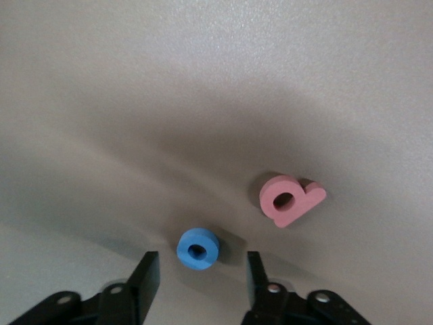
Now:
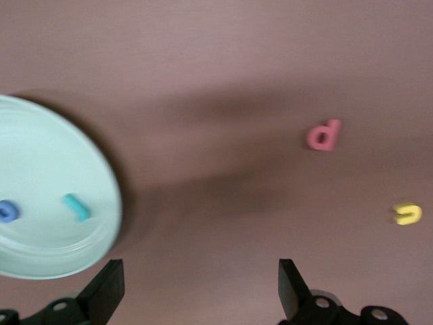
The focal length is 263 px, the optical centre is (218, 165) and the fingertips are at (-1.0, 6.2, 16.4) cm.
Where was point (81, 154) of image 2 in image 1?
out of view
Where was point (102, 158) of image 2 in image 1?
out of view
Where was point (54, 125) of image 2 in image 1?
out of view
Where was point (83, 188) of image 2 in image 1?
out of view
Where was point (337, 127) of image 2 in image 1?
[314, 201]
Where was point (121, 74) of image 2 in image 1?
out of view
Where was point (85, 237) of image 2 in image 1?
out of view
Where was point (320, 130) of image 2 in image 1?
[291, 190]
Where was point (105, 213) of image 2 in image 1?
out of view
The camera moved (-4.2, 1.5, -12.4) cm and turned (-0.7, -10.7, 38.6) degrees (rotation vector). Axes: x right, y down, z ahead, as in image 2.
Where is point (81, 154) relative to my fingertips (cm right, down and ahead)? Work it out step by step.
Match in image 1: out of view, so can't triangulate
Depth by eye ≈ 25.5 cm
Right of the camera = (x - centre x) * depth / focal length = (81 - 218) * 25.5 / 263 = -13.3 cm
Down from the camera = (y - centre y) * depth / focal length = (154 - 165) * 25.5 / 263 = -1.1 cm
Offset = (right, down, depth) - fingertips = (-13.3, -1.1, 25.5) - (-1.0, 6.2, 16.4) = (-12.3, -7.3, 9.1) cm
Between the fingers? no
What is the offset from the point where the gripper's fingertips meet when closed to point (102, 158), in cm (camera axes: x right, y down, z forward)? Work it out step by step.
Match in image 1: out of view, so can't triangulate
Depth by eye ≈ 23.8 cm
Right of the camera = (x - centre x) * depth / focal length = (102 - 218) * 23.8 / 263 = -10.5 cm
Down from the camera = (y - centre y) * depth / focal length = (158 - 165) * 23.8 / 263 = -0.6 cm
Offset = (right, down, depth) - fingertips = (-10.5, -0.6, 23.8) - (-1.0, 6.2, 16.4) = (-9.5, -6.8, 7.4) cm
Between the fingers? no
